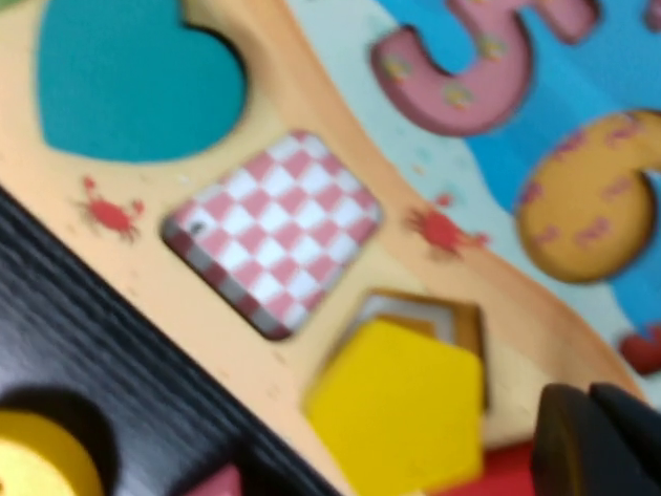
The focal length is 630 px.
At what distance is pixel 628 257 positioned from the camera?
0.128 m

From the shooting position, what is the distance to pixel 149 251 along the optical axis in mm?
118

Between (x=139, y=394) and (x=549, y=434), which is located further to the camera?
(x=139, y=394)

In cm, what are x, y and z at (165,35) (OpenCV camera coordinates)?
(-2.7, -3.5, 10.5)

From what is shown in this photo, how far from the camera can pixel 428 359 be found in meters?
0.121

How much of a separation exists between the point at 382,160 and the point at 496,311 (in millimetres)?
39

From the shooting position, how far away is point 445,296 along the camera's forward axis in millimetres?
125

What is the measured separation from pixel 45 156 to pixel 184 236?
0.028 meters

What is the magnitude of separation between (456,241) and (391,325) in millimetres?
20

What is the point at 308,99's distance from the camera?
11.3cm

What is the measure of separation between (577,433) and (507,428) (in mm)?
43

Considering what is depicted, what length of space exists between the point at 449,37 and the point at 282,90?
1.22 inches

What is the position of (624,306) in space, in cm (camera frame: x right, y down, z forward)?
(5.9, 1.2, 13.0)

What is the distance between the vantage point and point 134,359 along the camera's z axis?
0.128 meters

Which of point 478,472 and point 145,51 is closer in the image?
point 145,51

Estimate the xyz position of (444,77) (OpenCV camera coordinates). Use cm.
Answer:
(2.0, -3.1, 11.5)

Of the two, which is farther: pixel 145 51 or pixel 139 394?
pixel 139 394

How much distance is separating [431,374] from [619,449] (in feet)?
0.128

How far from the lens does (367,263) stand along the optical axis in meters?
0.122

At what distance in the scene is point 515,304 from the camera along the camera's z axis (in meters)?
0.127

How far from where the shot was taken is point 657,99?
0.119m
